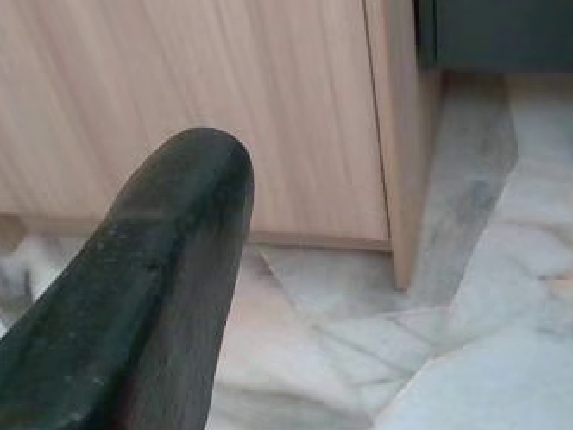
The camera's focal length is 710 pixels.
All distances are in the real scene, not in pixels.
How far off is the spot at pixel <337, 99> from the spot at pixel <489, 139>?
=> 46.3 centimetres
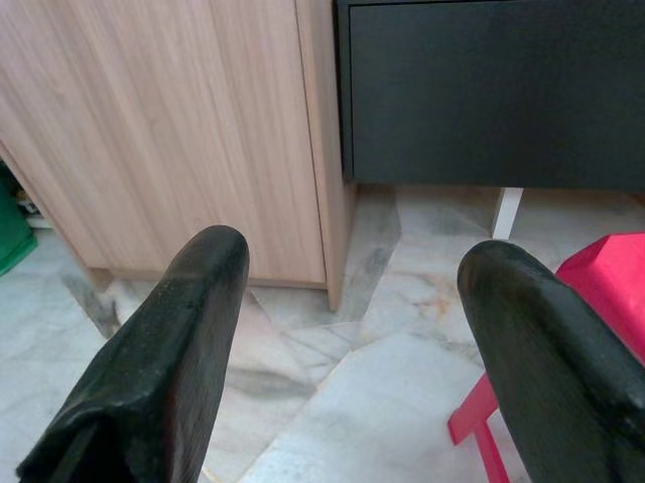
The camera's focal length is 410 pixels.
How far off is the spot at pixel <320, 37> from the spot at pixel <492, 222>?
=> 71.2 centimetres
